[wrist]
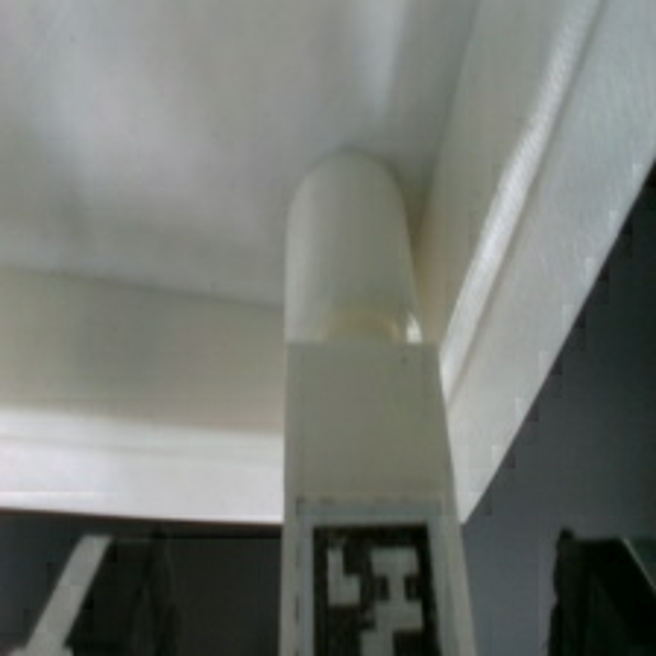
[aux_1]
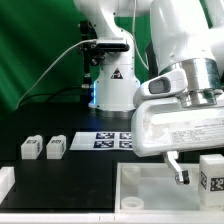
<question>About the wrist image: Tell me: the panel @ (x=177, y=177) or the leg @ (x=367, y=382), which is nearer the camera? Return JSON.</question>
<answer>{"value": "leg"}</answer>
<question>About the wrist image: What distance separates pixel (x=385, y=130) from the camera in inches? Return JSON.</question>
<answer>{"value_in": 4.4}</answer>
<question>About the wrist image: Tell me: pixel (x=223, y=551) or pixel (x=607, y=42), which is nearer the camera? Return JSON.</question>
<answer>{"value": "pixel (x=607, y=42)"}</answer>
